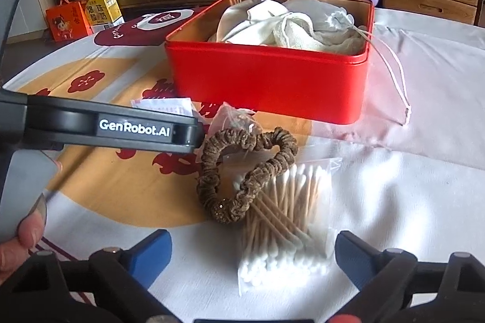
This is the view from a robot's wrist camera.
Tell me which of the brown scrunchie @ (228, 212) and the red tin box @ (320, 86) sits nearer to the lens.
brown scrunchie
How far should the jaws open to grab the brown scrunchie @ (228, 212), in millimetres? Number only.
62
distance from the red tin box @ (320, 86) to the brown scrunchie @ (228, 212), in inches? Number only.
4.7
